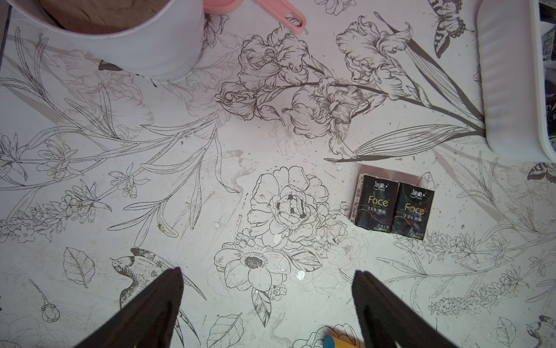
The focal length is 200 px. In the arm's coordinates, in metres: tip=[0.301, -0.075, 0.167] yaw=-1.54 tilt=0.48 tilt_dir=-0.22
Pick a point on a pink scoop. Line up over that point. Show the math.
Pink scoop: at (282, 14)
Going straight down, the gripper lands at: (255, 213)
Gap right in the image ≈ 0.035 m
Gap up in the image ≈ 0.232 m
Image right, in the arm's axes = (cos(yaw), sin(yaw)) = (cos(-1.54), sin(-1.54)) = (0.031, -1.000)
Image up, in the arm's axes = (-sin(yaw), cos(yaw)) = (1.000, 0.031)
Move = gap right · image right + gap up · image up = 0.035 · (0.031, -1.000) + 0.232 · (1.000, 0.031) = (0.233, -0.028) m
Goal = tip + move = (0.301, -0.075) + (0.233, -0.028) = (0.534, -0.103) m
Distance to move = √(0.233² + (-0.028)²) = 0.235 m
Lined up before moving (within 0.02 m)? 0.235 ≥ 0.02, so no
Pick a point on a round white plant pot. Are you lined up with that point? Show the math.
Round white plant pot: at (135, 45)
Going straight down, the gripper lands at: (255, 213)
Gap right in the image ≈ -0.088 m
Gap up in the image ≈ 0.134 m
Image right, in the arm's axes = (cos(yaw), sin(yaw)) = (cos(-1.54), sin(-1.54)) = (0.031, -1.000)
Image up, in the arm's axes = (-sin(yaw), cos(yaw)) = (1.000, 0.031)
Move = gap right · image right + gap up · image up = -0.088 · (0.031, -1.000) + 0.134 · (1.000, 0.031) = (0.131, 0.092) m
Goal = tip + move = (0.301, -0.075) + (0.131, 0.092) = (0.432, 0.017) m
Distance to move = √(0.131² + 0.092²) = 0.160 m
Lined up (within 0.02 m)? 0.160 ≥ 0.02, so no
